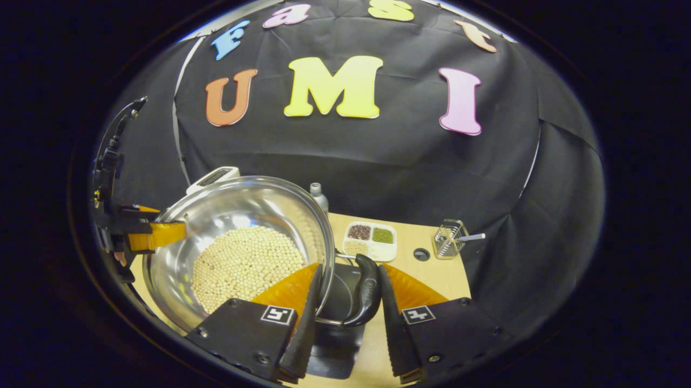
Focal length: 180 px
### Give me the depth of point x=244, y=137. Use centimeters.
about 62.3 cm

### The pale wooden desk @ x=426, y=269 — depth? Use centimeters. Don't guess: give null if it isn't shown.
about 40.3 cm

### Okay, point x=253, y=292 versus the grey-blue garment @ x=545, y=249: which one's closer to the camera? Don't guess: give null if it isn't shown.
null

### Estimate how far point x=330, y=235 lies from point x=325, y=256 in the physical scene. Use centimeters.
about 2.4 cm

